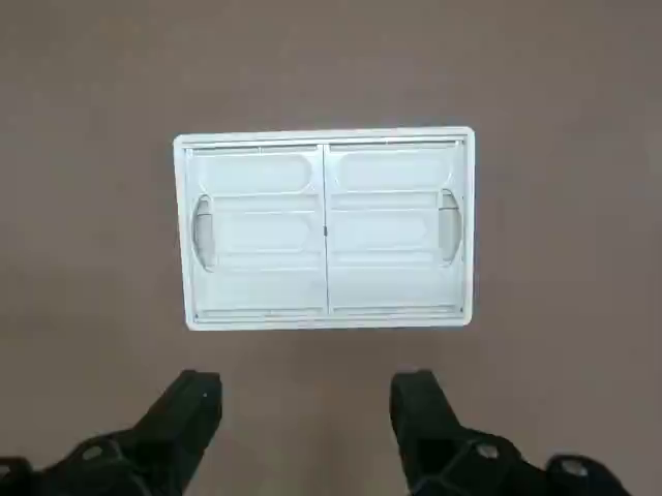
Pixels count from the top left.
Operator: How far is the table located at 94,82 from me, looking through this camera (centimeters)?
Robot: About 58.2 cm from the camera.
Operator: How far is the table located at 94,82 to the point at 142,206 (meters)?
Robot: approx 0.191 m
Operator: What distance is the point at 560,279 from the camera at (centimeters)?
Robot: It's about 59.6 cm away.
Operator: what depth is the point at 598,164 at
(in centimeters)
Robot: About 57.7 cm from the camera.
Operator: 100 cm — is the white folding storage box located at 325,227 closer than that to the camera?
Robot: yes
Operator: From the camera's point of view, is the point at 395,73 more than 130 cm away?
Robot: no
